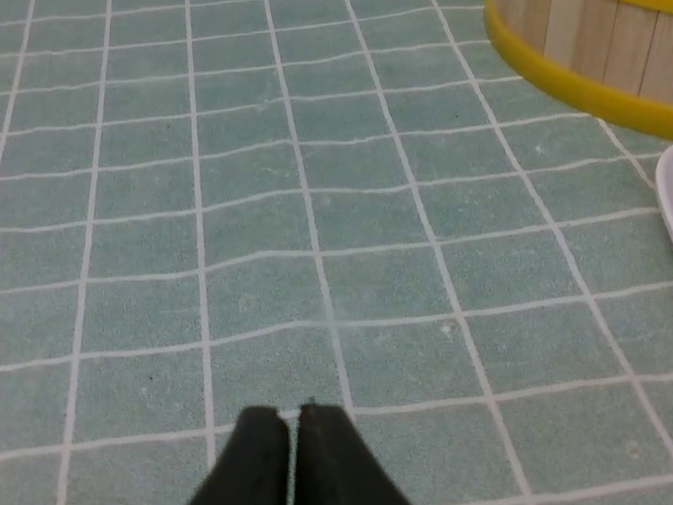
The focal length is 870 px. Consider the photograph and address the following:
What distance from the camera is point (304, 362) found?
0.993 feet

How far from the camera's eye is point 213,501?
8.8 centimetres

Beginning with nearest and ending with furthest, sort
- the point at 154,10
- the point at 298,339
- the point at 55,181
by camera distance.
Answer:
the point at 298,339 → the point at 55,181 → the point at 154,10

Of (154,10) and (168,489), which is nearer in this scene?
(168,489)

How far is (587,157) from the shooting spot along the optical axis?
0.392 metres

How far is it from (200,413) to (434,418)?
0.077m

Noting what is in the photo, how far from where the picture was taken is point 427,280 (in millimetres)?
333

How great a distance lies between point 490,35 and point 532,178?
120 millimetres

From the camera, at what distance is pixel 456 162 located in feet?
1.276

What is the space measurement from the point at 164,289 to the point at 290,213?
0.211 feet

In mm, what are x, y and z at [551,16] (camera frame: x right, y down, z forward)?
(99, -109, 414)

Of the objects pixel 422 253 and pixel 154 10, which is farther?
pixel 154 10

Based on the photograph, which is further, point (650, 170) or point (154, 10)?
point (154, 10)

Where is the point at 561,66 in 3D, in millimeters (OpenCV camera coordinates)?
(105, -88, 420)

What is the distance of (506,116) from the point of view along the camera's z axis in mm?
416

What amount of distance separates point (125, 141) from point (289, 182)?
0.085 metres

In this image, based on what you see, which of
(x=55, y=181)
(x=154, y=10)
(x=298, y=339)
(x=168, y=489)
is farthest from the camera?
(x=154, y=10)

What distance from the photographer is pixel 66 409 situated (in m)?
0.287

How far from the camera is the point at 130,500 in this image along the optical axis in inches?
10.30

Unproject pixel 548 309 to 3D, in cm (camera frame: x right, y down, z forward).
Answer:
(7.6, 2.1, 32.2)

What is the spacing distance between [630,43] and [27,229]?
269 millimetres

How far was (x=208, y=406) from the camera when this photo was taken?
0.946ft
